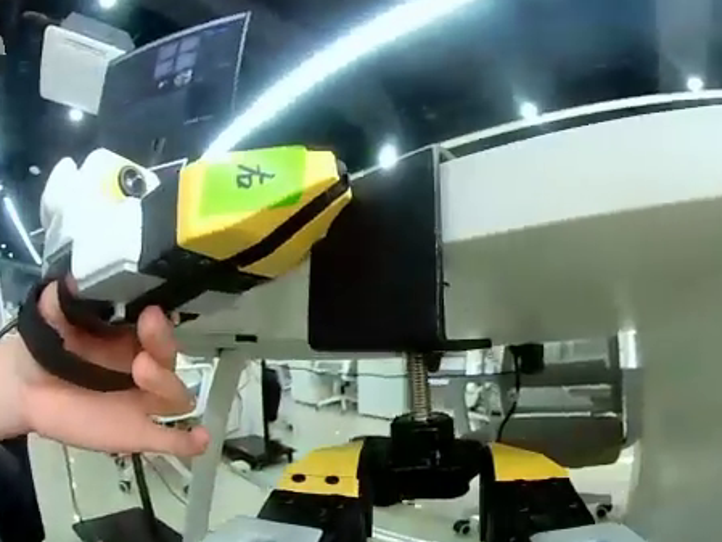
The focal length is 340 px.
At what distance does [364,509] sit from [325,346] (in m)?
0.048

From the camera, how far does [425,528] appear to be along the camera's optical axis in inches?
37.41

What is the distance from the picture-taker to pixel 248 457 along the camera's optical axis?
1.536 metres

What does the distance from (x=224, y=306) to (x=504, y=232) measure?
0.400 ft

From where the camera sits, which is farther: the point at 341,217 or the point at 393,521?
the point at 393,521

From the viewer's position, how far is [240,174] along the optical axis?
3.46 inches

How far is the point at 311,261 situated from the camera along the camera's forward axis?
0.360 feet

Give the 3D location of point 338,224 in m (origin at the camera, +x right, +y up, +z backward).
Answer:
(-0.007, 0.014, -0.103)

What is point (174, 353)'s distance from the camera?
0.426 feet

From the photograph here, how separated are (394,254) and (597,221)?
0.050 m

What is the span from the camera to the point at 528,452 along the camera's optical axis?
0.265ft

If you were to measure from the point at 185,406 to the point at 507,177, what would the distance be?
16.9cm

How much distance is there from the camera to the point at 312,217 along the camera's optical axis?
0.323 feet

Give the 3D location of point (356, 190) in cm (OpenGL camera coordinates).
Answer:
(-0.2, 2.4, -9.9)

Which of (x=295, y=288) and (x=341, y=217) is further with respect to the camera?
(x=295, y=288)

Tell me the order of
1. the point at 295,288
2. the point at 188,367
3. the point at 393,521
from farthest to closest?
1. the point at 188,367
2. the point at 393,521
3. the point at 295,288

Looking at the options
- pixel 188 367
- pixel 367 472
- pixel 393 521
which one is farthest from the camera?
pixel 188 367

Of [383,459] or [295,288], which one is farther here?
[295,288]

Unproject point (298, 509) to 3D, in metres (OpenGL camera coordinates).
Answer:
(-0.018, -0.057, -0.067)

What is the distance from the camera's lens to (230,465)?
1507 millimetres

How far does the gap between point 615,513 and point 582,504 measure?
126.2cm

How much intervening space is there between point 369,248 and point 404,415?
2.06 inches

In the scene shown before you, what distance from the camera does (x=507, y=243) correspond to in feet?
0.255
